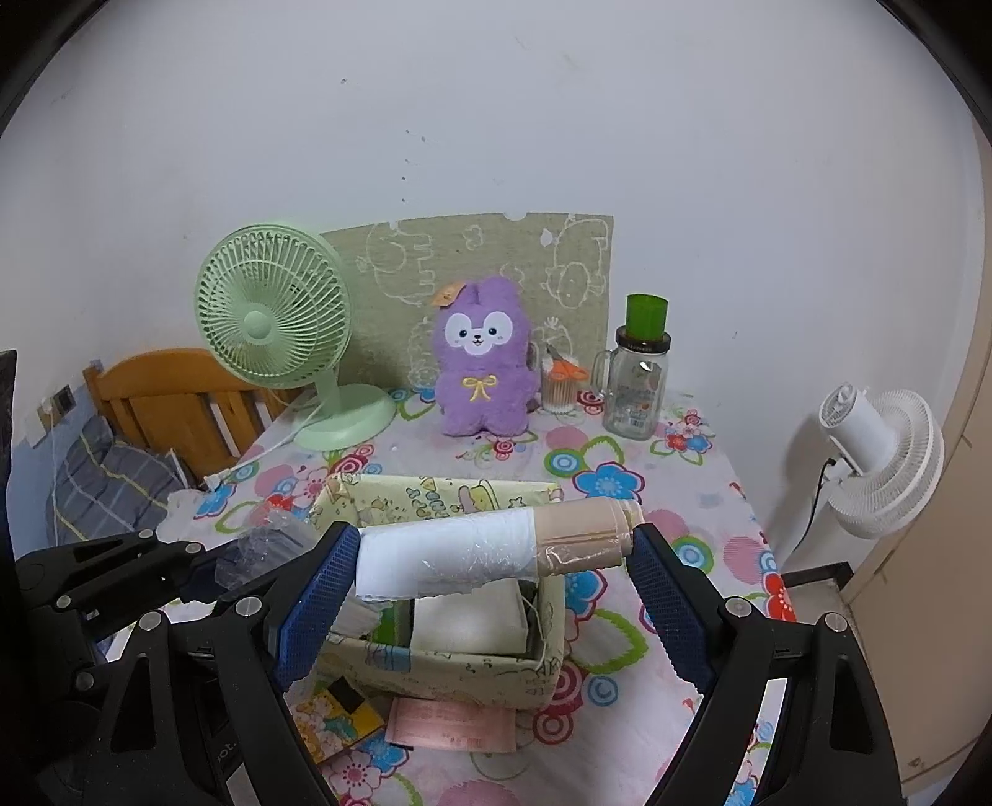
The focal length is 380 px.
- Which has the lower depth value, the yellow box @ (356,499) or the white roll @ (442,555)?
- I'd say the white roll.
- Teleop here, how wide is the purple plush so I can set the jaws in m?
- About 0.121 m.
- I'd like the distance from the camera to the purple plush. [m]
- Looks like 0.493 m.
